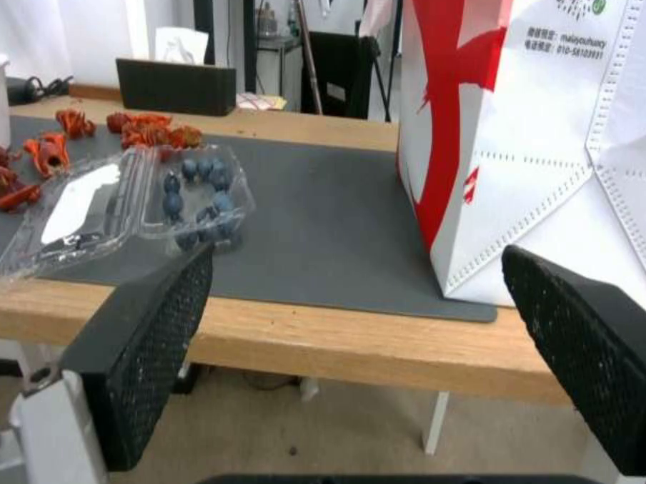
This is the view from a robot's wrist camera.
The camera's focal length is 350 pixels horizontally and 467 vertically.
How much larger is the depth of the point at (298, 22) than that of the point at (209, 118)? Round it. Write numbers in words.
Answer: one hundred seventy-six centimetres
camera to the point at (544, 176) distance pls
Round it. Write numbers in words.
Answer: twenty-six centimetres
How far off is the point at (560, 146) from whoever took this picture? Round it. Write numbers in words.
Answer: twenty-five centimetres
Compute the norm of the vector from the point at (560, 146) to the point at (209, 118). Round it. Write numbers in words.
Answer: sixty-seven centimetres
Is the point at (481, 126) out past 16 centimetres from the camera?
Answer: yes
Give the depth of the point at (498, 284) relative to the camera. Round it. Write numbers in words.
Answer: twenty-eight centimetres
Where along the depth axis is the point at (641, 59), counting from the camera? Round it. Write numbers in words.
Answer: twenty-three centimetres
